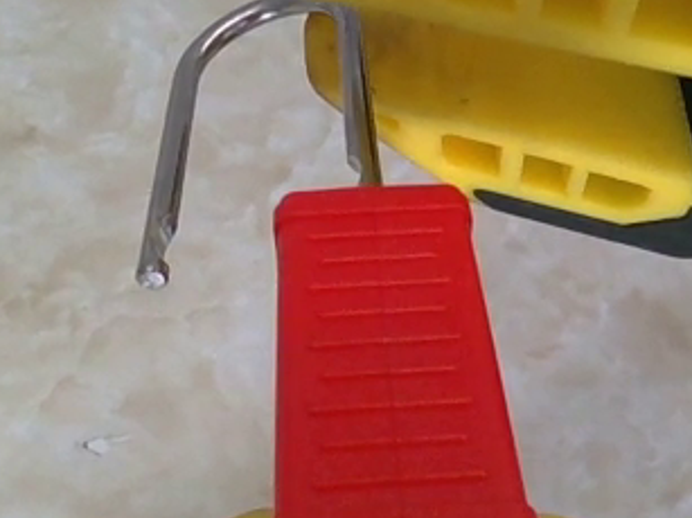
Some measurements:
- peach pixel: not visible
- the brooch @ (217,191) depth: not visible
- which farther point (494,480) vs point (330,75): point (330,75)
